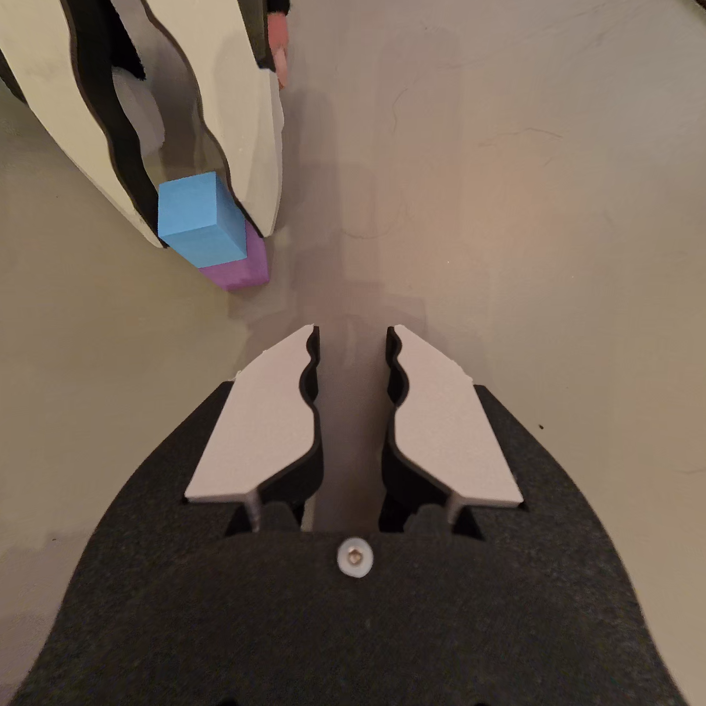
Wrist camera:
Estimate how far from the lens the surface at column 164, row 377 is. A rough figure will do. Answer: Its depth is about 6 in.
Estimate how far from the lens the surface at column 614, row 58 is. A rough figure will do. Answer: Its depth is about 6 in.
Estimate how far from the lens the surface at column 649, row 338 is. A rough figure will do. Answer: Its depth is about 5 in.
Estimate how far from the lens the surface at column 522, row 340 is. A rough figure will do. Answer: Its depth is about 5 in.
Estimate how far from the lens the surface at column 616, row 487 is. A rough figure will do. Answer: Its depth is about 5 in.
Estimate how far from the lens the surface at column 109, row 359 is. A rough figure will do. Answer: Its depth is about 7 in.
